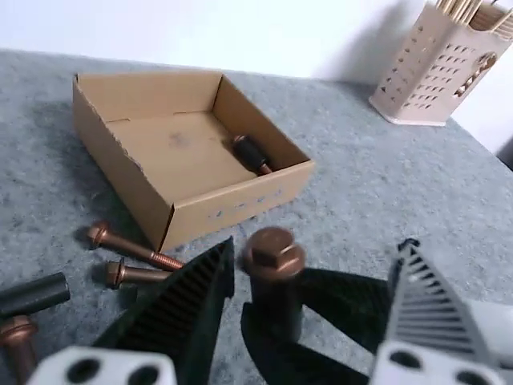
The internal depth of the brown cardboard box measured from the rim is 5.1 cm.
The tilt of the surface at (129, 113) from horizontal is 87°.
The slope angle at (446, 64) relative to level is 88°.
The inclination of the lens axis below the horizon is 41°.
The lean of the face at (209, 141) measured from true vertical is 89°.
